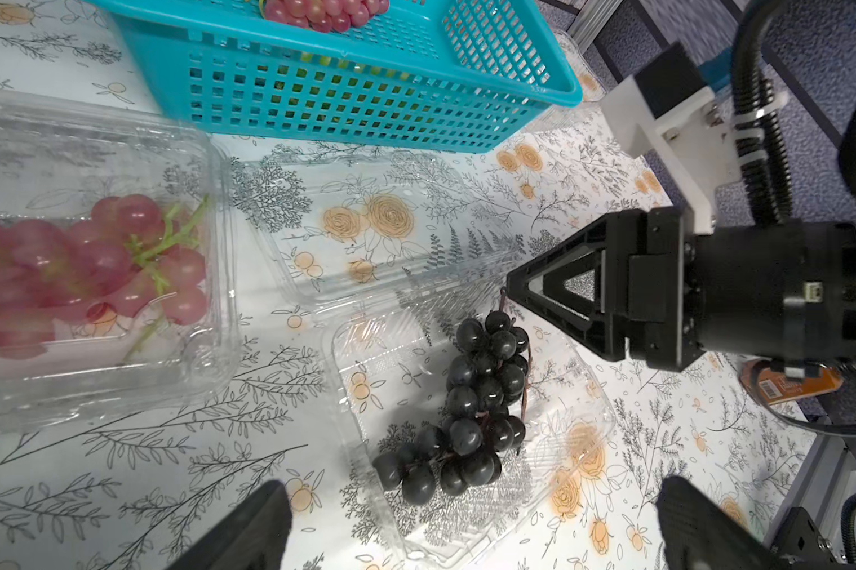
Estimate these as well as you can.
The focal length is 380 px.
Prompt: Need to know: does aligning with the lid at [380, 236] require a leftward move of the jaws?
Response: Yes.

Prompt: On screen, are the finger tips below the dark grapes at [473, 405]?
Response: Yes.

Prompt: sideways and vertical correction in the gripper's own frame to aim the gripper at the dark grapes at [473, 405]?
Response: 0.3 centimeters to the right, 8.3 centimeters down.

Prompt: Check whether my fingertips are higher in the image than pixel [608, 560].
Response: Yes.

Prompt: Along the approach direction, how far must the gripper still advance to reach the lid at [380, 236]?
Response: 21.8 centimeters.

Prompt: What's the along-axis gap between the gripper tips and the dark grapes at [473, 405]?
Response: 11.4 centimeters.

